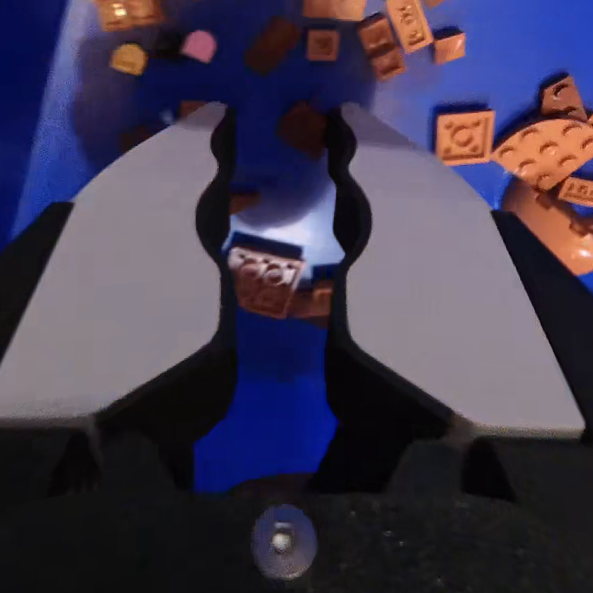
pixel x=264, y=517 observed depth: 5.9 centimetres.
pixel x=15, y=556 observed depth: 5.6 centimetres.
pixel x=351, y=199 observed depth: 9.9 centimetres.
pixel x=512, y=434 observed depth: 7.0 centimetres.
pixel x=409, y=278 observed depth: 8.4 centimetres.
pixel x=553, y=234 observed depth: 16.6 centimetres.
